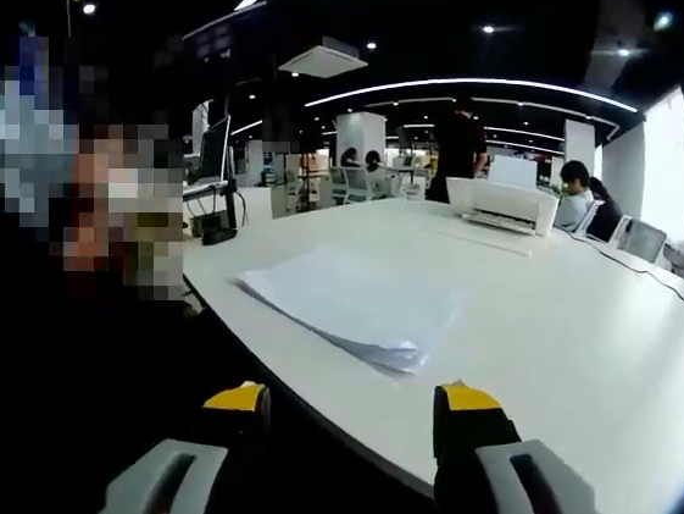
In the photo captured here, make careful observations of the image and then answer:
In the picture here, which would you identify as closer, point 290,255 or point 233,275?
point 233,275

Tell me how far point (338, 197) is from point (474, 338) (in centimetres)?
372.6

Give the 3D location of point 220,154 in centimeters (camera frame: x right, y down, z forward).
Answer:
(-46.9, -40.0, 85.8)

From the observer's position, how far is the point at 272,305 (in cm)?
31.8

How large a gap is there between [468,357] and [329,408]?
0.141 meters

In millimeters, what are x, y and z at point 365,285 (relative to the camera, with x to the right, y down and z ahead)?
(33, 40, 367)

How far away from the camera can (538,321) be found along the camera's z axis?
9.97 inches

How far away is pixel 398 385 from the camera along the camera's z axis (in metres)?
0.190

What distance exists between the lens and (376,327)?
267 mm

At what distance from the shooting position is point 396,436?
0.143m

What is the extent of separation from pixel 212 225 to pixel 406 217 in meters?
0.603

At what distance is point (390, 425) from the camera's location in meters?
0.153

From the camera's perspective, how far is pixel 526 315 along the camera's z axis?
27.0 centimetres

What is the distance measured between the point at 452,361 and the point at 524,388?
0.077 meters

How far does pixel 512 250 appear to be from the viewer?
20.53 inches

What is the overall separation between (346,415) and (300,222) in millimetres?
659

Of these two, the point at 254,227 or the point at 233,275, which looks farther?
the point at 254,227

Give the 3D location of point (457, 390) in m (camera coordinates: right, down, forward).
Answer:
(0.046, 0.053, 0.086)

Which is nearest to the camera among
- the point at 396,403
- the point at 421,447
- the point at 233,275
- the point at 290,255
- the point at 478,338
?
the point at 421,447

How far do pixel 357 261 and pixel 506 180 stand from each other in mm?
899

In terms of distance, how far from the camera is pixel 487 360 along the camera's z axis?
0.674ft

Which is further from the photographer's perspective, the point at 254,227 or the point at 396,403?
the point at 254,227

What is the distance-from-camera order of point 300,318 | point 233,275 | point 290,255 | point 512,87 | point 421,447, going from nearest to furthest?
1. point 421,447
2. point 300,318
3. point 233,275
4. point 290,255
5. point 512,87
